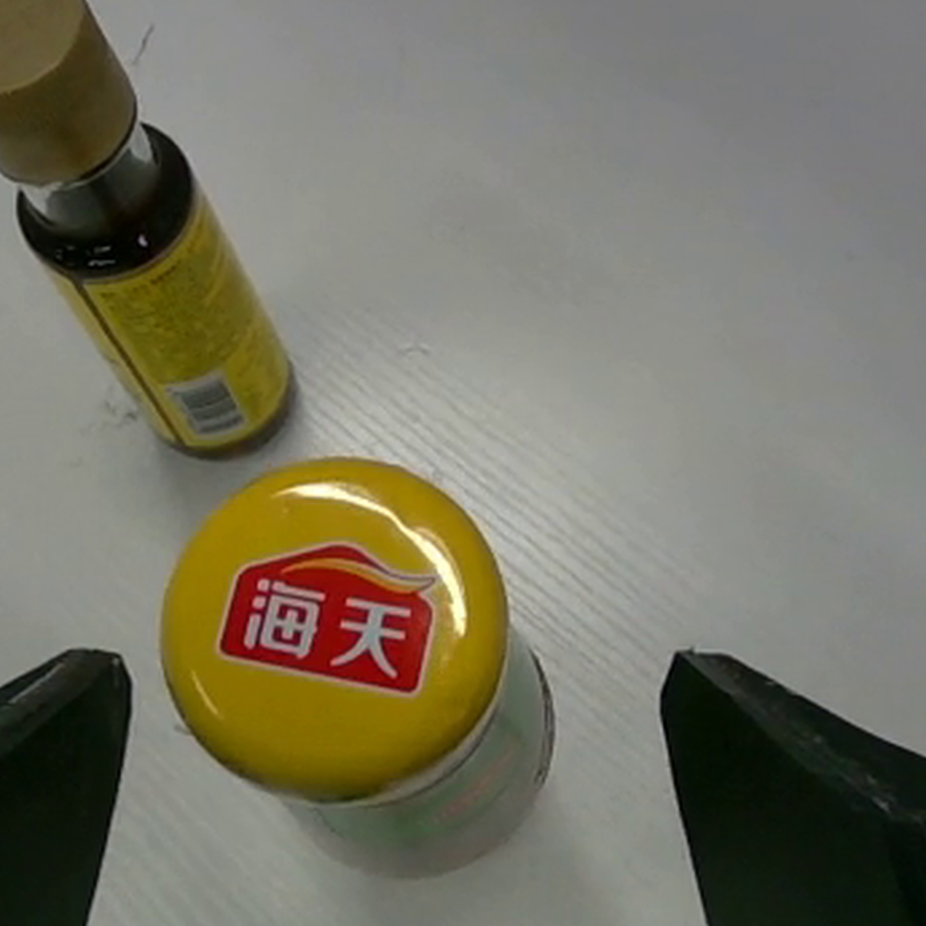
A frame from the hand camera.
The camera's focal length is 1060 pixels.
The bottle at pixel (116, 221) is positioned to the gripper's left.
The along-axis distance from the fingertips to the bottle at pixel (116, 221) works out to 9.6 cm.
